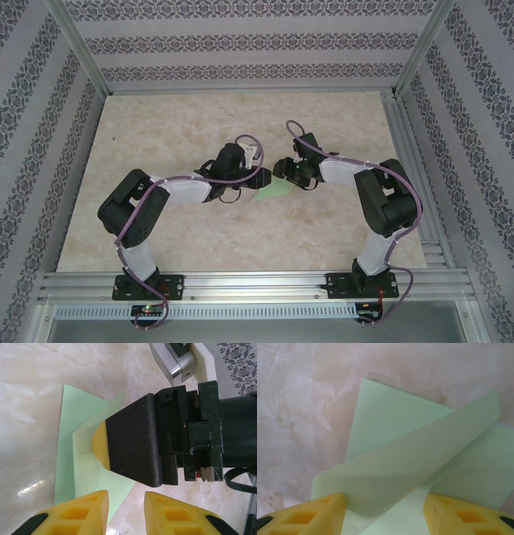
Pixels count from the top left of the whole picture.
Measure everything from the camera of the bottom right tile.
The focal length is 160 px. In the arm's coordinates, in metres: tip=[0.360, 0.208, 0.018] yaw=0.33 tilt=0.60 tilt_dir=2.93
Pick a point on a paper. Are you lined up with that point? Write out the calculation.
Paper: pixel (417, 459)
Spot straight below the gripper: (386, 500)
Gap right in the picture ≈ 0.017 m
Gap up in the picture ≈ 0.028 m
Picture right, in the arm's axes = (cos(yaw), sin(yaw)) = (cos(0.33), sin(0.33)) = (0.946, 0.324)
Picture up, in the arm's axes = (-sin(yaw), cos(yaw)) = (-0.324, 0.946)
Move = gap right × picture right + gap up × picture up = 0.017 × (0.946, 0.324) + 0.028 × (-0.324, 0.946) = (0.007, 0.032) m
Target = tip + move = (0.360, 0.208) + (0.007, 0.032) = (0.367, 0.240) m
Distance to move = √(0.007² + 0.032²) = 0.033 m
Lined up (within 0.02 m)? 0.033 ≥ 0.02, so no
